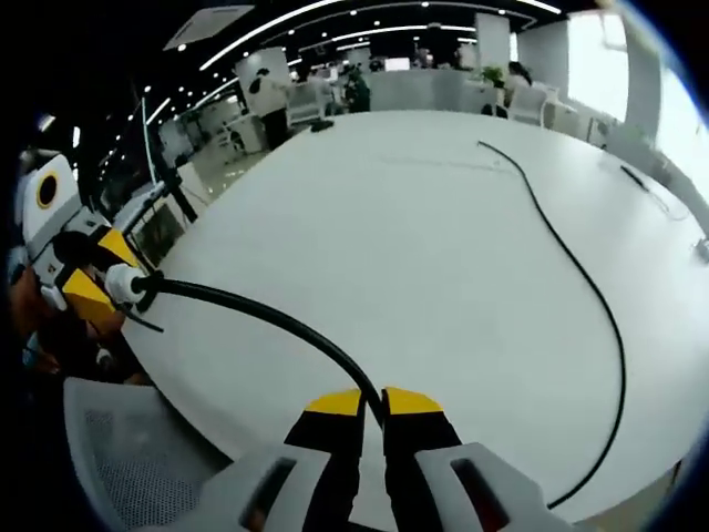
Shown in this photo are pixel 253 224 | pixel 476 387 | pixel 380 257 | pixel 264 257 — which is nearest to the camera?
pixel 476 387

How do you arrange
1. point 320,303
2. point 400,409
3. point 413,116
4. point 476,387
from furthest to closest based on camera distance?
point 413,116 > point 320,303 > point 476,387 > point 400,409

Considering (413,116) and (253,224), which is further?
(413,116)

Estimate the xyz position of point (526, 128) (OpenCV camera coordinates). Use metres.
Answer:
(0.641, -0.582, 0.624)

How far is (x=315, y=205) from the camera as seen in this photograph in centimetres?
40.2

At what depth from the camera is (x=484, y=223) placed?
30.2cm

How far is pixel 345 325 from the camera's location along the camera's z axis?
0.239 metres

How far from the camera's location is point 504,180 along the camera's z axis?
0.373 meters

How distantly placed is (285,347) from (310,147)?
2.127 ft

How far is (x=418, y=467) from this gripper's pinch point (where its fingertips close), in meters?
0.080

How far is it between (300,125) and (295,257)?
2878mm

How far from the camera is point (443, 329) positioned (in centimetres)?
21.6

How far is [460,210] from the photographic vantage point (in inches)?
12.94

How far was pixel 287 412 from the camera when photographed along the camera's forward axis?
0.185 metres

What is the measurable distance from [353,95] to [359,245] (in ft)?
8.249

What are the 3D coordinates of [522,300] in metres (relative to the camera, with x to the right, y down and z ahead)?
(0.173, 0.029, 0.216)

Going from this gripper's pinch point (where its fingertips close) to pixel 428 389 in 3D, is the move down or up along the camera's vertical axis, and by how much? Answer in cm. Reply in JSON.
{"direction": "down", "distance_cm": 3.8}

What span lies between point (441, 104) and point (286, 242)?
98.1 cm

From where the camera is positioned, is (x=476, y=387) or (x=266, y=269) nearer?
(x=476, y=387)

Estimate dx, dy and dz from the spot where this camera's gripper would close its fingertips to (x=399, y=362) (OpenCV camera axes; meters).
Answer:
(0.028, 0.019, 0.078)

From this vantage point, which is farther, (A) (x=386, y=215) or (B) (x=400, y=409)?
(A) (x=386, y=215)

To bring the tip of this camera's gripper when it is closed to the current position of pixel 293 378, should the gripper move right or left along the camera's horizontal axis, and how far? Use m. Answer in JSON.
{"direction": "left", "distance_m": 0.075}

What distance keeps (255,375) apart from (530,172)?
0.611m

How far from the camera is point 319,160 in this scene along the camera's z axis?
0.559 m

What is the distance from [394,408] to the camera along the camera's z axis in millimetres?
81

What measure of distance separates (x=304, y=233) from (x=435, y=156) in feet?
1.133

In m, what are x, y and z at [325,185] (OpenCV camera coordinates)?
(-0.081, -0.182, 0.450)
